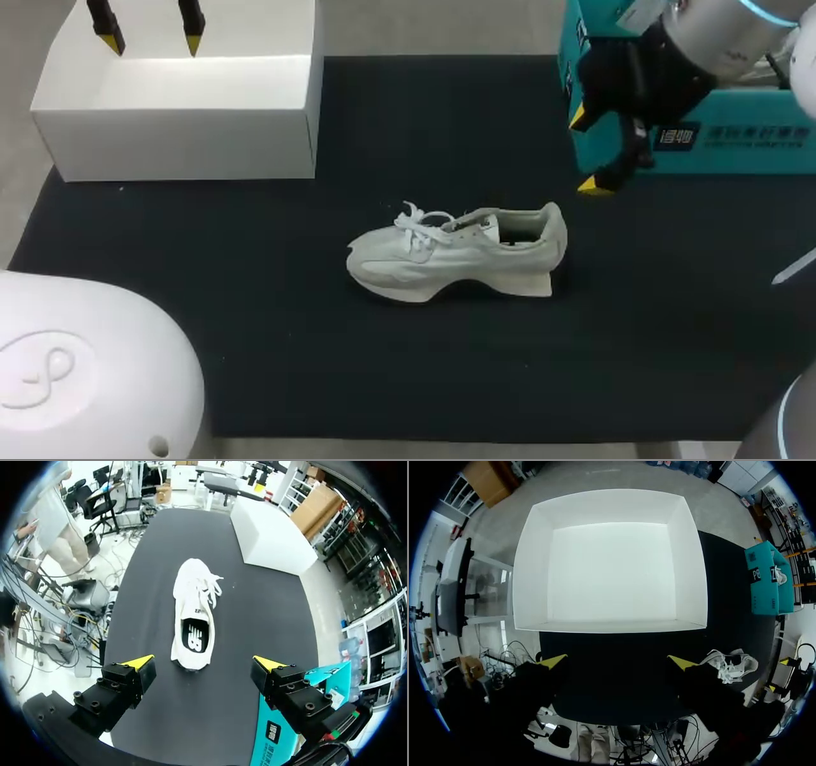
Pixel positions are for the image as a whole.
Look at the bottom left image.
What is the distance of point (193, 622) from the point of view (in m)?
0.311

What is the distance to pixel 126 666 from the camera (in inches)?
3.02

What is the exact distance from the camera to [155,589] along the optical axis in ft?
1.188

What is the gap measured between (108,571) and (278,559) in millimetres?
1573

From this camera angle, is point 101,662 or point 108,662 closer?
point 108,662

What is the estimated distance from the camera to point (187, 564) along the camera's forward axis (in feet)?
1.144

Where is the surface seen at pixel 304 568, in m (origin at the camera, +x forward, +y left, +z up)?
(0.440, -0.428, 0.184)

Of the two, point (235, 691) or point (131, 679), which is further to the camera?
point (235, 691)

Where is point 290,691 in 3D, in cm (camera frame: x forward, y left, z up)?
(5.4, -4.8, -4.5)

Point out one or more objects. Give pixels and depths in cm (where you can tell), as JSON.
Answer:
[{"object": "dark insole", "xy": [192, 637], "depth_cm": 29.9}, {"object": "white lace-up shoe", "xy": [192, 591]}]

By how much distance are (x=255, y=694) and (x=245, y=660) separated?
0.342 feet

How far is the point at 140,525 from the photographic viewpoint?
1427 mm

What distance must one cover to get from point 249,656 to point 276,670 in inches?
11.03

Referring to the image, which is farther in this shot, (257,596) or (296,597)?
(296,597)

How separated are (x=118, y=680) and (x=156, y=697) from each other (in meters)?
0.257

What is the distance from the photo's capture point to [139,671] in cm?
8.3

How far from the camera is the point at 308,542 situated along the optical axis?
0.405 meters

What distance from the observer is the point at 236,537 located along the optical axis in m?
0.519
